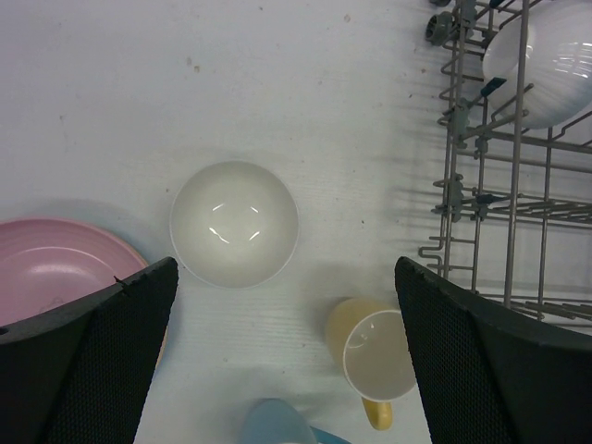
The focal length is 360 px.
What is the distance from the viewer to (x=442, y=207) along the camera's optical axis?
1.171 ft

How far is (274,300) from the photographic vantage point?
39.4 centimetres

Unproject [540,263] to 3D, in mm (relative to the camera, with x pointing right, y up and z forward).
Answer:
(296, -47, 442)

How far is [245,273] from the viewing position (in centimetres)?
38.0

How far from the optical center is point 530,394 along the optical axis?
0.066m

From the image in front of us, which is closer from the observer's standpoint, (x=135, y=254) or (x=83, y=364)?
(x=83, y=364)

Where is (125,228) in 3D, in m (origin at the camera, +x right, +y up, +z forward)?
(-0.180, -0.004, 0.366)

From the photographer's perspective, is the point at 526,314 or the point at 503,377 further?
the point at 526,314

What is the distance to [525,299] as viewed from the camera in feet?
1.447

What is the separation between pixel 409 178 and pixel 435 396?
1.128ft

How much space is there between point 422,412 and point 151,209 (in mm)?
386

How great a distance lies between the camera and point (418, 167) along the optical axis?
0.423 m

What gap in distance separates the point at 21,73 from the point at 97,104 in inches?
2.89

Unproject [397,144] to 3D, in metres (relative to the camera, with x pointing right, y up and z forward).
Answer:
(0.111, 0.093, 0.418)

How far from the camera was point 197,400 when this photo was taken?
0.380 m

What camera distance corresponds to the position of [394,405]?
41.9 cm

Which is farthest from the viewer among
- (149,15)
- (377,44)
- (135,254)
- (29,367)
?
(377,44)

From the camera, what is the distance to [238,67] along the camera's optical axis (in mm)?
386

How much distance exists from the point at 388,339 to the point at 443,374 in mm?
303

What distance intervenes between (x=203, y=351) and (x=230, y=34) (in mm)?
340

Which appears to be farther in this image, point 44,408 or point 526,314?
point 526,314

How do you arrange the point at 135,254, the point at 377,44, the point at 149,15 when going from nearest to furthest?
the point at 135,254
the point at 149,15
the point at 377,44

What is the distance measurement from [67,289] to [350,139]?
334 millimetres
